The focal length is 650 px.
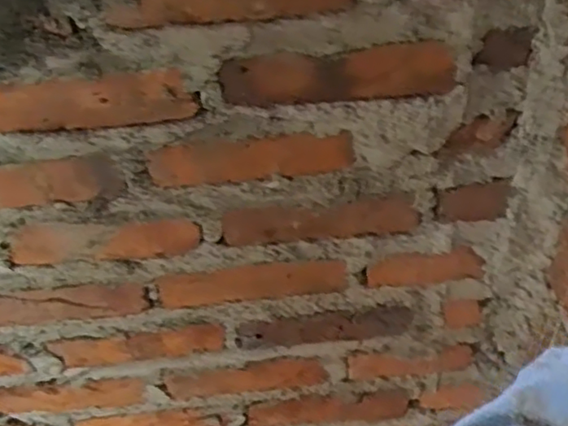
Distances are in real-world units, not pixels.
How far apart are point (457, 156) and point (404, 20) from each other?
155 mm

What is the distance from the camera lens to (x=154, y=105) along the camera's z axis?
1.859 ft

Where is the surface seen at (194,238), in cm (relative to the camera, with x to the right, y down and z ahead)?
(-9.3, 2.6, 67.2)

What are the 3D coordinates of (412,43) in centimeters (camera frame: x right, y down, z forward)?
(11.0, -14.5, 55.7)

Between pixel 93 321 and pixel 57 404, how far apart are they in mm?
170

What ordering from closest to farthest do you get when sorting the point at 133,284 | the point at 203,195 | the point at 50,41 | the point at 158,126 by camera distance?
the point at 50,41 → the point at 158,126 → the point at 203,195 → the point at 133,284

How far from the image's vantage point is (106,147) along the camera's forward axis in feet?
1.96

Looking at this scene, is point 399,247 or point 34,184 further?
point 399,247

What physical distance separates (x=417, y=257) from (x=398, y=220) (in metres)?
0.07

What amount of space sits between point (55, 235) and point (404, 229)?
354 millimetres

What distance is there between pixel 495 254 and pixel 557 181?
0.360 feet

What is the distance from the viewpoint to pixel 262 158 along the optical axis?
61.5 centimetres

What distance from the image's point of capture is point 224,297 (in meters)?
0.72

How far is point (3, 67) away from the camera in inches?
20.98

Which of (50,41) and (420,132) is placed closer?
(50,41)

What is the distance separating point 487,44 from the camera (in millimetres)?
568

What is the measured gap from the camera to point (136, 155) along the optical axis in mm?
605

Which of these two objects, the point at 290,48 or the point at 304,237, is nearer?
the point at 290,48

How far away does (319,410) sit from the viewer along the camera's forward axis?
879 millimetres

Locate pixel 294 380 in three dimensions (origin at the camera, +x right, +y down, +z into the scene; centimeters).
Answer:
(1.4, 21.4, 84.0)

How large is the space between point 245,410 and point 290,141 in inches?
16.25

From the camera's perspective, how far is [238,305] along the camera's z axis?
735 mm

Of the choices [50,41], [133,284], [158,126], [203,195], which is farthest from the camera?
[133,284]
